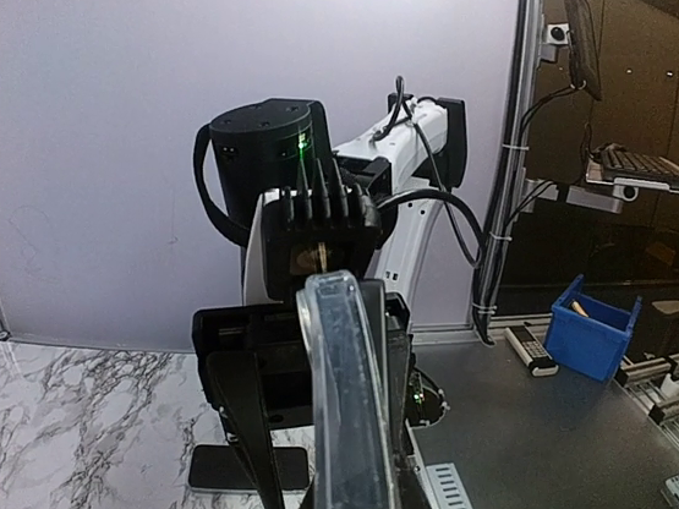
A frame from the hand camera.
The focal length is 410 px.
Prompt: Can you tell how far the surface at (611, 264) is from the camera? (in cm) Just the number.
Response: 272.0

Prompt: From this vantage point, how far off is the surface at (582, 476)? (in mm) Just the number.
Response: 430

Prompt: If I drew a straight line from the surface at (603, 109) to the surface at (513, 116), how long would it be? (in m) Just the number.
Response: 2.223

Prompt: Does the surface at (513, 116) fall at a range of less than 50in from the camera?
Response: yes

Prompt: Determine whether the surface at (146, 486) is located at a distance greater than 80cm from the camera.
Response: no

